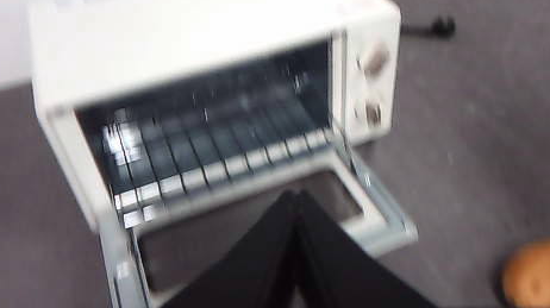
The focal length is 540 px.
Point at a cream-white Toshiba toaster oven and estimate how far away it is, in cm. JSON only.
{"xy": [199, 92], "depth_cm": 71.3}
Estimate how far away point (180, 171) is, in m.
0.61
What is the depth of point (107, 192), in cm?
55.3
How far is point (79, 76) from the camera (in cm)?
48.8
